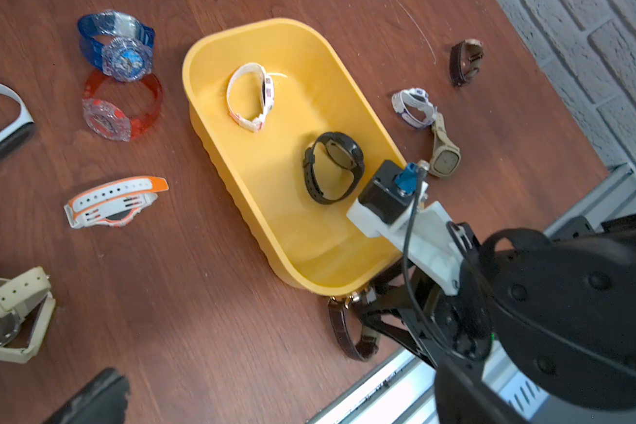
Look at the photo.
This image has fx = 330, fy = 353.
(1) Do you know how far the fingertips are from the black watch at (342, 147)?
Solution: About 0.27 meters straight-line.
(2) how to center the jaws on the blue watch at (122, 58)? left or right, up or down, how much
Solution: Shift it 0.14 meters left and 0.05 meters up.
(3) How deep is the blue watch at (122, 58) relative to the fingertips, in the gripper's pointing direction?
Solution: Roughly 0.24 meters.
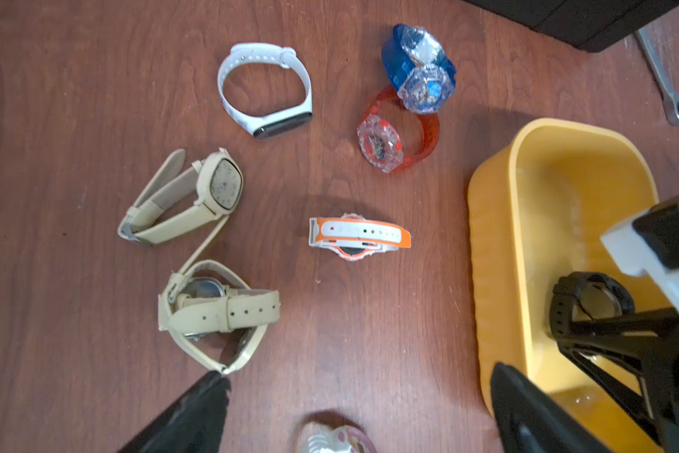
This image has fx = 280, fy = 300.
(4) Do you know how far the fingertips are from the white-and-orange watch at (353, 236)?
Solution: About 0.10 meters straight-line.
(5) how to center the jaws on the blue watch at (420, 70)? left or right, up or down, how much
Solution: Shift it 0.04 meters right and 0.08 meters up.
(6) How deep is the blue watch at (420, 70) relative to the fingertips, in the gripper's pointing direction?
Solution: Roughly 0.17 meters.
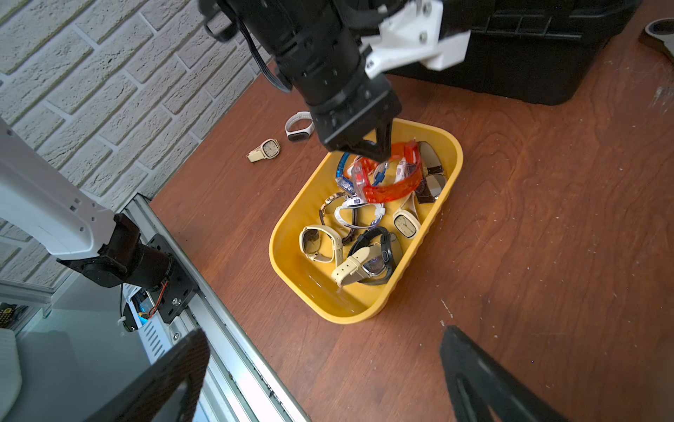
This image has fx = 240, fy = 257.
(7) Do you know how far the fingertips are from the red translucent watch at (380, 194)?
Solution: About 0.22 meters straight-line.
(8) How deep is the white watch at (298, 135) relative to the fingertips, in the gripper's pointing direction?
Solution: Roughly 0.43 meters.
